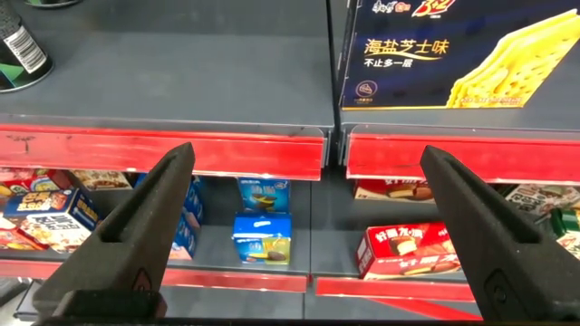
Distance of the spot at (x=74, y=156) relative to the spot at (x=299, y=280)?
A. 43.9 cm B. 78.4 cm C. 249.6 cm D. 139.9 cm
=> A
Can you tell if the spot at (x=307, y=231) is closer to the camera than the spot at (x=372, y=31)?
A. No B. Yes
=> A
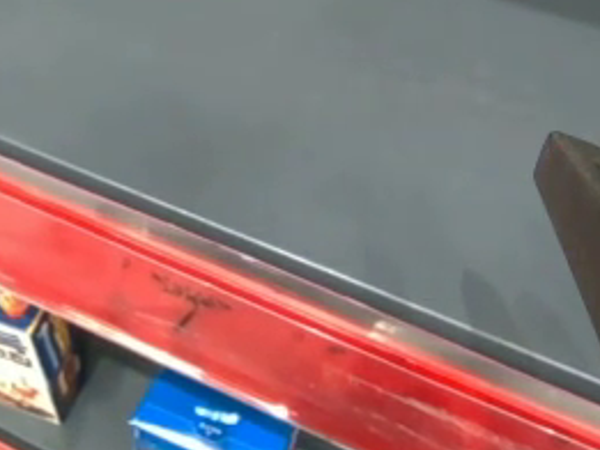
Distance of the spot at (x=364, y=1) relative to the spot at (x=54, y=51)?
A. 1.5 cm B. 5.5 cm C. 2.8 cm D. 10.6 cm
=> D
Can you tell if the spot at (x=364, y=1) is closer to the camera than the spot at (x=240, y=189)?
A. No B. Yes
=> A
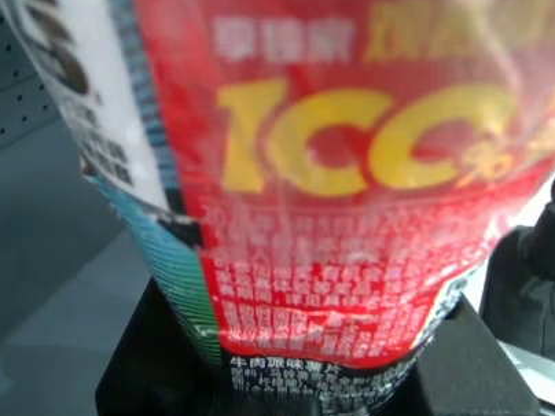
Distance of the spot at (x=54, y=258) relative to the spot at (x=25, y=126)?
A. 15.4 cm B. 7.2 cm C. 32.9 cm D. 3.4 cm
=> A
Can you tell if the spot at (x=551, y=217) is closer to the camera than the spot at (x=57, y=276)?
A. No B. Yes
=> A
